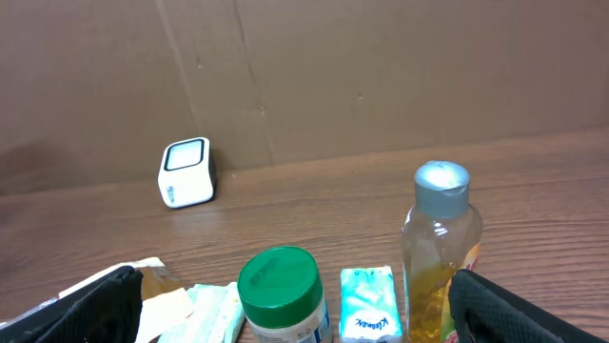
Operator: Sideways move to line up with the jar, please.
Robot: left 17 mm
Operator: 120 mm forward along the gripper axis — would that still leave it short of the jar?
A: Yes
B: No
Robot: B
